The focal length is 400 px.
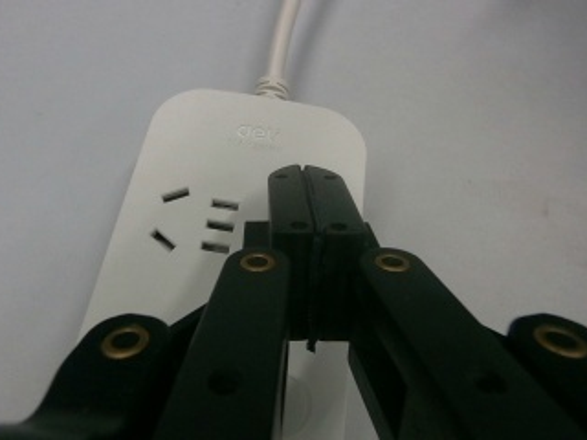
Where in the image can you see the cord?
(285, 35)

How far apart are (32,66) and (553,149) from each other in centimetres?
22.4

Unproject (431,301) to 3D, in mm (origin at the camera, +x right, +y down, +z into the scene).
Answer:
(23, 14, 67)

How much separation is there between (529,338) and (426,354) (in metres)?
0.019

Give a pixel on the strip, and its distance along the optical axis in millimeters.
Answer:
(189, 165), 117 millimeters

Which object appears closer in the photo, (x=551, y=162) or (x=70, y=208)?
(x=70, y=208)

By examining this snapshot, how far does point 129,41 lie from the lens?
0.174m

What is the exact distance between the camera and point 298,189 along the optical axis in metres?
0.095

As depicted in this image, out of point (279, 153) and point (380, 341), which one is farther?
point (279, 153)

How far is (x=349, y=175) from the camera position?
0.122 meters

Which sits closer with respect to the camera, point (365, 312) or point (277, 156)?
point (365, 312)

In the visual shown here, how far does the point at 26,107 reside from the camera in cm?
15.7

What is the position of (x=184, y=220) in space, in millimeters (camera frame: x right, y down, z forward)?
(-31, 0, 111)

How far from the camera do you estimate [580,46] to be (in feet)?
0.640

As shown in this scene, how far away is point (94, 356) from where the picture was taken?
57mm

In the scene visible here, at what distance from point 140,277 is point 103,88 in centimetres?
10.1

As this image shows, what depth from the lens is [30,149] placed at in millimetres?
150

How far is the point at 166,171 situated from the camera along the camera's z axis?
0.116m

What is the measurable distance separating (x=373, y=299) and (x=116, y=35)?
0.560 feet
